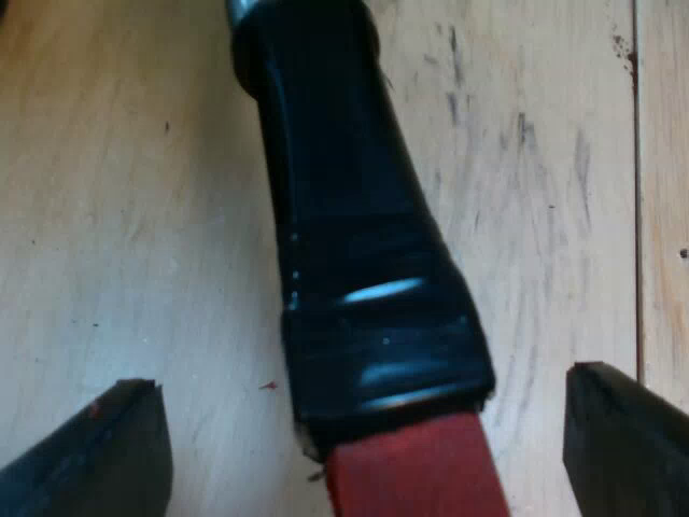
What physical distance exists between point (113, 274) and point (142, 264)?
0.010 meters

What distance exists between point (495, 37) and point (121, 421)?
0.219m

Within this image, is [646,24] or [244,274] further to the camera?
[646,24]

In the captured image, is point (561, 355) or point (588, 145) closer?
point (561, 355)

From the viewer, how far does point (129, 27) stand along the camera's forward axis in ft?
0.831

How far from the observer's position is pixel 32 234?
0.227 metres

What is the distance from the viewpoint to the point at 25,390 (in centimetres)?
21.1

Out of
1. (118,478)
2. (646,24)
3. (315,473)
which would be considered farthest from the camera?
(646,24)

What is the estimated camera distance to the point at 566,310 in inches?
8.94

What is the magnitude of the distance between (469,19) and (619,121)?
0.231 ft

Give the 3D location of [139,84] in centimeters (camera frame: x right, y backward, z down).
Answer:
(-8.0, -24.6, -7.1)

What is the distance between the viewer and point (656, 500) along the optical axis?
9.0 cm

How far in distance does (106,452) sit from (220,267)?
0.137 m

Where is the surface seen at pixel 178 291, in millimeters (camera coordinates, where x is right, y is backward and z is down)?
(-60, -223, 6)

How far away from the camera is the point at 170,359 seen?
0.708 feet

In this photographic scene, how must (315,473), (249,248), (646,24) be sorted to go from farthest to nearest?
(646,24) → (249,248) → (315,473)

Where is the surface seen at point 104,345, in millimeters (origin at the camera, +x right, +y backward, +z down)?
(-82, -216, 23)

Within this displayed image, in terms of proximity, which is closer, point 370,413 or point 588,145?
point 370,413

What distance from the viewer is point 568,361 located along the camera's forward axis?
0.728ft

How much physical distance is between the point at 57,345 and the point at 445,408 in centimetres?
15.9

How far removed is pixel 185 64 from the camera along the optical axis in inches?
9.82

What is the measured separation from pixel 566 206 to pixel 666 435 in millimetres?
161

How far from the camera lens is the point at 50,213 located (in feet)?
0.752
